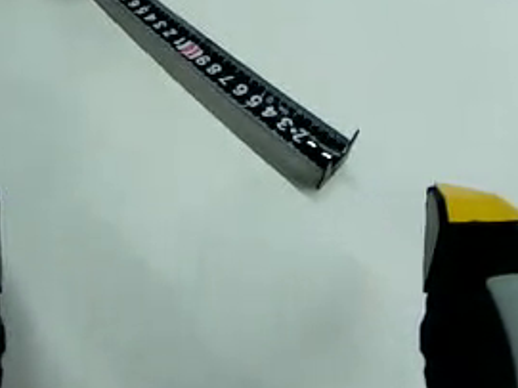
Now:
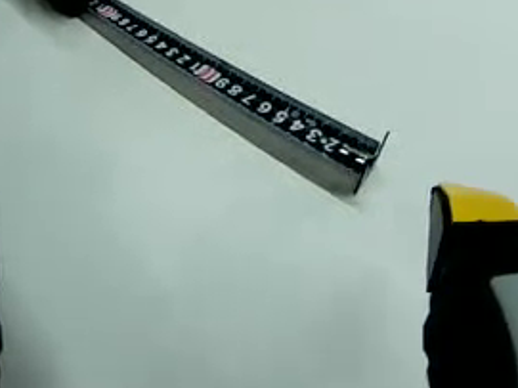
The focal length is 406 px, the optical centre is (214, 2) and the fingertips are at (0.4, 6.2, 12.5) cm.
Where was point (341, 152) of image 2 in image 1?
[309, 145]
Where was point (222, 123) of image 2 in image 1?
[199, 101]
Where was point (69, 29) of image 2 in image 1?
out of view
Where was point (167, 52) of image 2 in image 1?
[155, 24]
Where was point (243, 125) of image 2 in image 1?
[218, 105]
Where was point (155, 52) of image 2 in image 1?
[144, 23]
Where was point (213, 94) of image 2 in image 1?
[192, 71]
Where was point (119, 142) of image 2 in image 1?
[96, 109]
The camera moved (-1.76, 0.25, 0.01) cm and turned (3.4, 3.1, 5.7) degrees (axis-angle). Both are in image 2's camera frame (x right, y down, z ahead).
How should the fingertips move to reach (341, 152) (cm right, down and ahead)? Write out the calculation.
In image 1: (309, 145)
Lens distortion: too large to triangulate
Depth ≈ 16.7 cm
Right of the camera ≈ 5.7 cm
Down from the camera ≈ 6.8 cm
Offset = (right, down, depth) − fingertips = (5.7, 6.8, 16.7) − (0.4, 6.2, 12.5) = (5.3, 0.6, 4.2) cm
Between the fingers? no
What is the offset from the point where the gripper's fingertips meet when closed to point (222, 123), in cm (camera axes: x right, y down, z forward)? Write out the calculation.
In image 1: (199, 101)
Lens distortion: small
Without the rotation = (199, 101) rotated by (-3.4, -3.1, -5.7) degrees = (188, 129)
Disparity in x = 188 − 222 = -34 px
Pixels from centre = 188 − 214 = -26 px
Depth = (focal length × move right − pixels from centre × move ahead) ÷ disparity = (406 × (-1.76) − (-26) × 0.01) ÷ (-34) = (-714.56 − (-0.26)) ÷ (-34) = -714.3 ÷ (-34) = 21.0 cm
Right of the camera ≈ 0.4 cm
Down from the camera ≈ 6.5 cm
Offset = (right, down, depth) − fingertips = (0.4, 6.5, 21.0) − (0.4, 6.2, 12.5) = (0.0, 0.3, 8.5) cm
Between the fingers? no
